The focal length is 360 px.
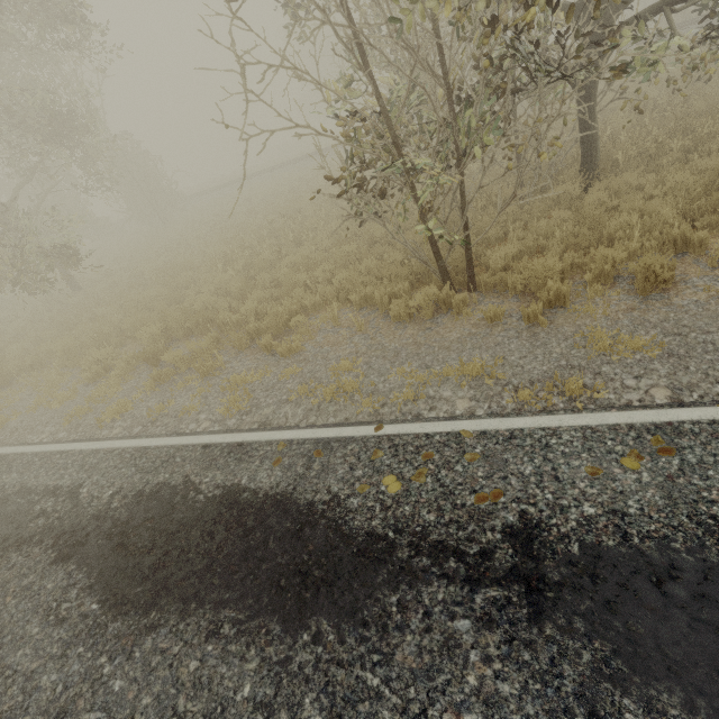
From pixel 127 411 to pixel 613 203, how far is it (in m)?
10.2

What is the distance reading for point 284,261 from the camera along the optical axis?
32.8ft

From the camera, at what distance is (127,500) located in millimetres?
4664

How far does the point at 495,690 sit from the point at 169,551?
3.29m

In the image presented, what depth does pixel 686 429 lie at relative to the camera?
10.6 ft

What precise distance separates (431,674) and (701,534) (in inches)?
84.8

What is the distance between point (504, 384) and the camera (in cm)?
454

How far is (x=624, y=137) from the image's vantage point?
9.62m

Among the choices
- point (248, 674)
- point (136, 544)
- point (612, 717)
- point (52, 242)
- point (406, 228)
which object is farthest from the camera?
point (52, 242)

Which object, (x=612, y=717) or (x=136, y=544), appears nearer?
(x=612, y=717)

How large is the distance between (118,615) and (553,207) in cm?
1019

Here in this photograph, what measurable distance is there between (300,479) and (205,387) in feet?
11.7

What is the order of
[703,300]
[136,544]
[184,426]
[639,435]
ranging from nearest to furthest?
1. [639,435]
2. [136,544]
3. [703,300]
4. [184,426]

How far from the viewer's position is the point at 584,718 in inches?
80.7

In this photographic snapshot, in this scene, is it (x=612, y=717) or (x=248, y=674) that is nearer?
(x=612, y=717)

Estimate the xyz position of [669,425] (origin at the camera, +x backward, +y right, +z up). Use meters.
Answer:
(-3.33, 2.87, -0.61)

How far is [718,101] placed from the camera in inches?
377

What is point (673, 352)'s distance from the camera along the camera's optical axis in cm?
416

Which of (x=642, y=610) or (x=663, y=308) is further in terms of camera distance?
(x=663, y=308)

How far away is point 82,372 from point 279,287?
5.42 meters

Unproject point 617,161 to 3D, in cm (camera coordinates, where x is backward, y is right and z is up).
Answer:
(-850, 610, 469)

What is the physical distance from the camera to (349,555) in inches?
126
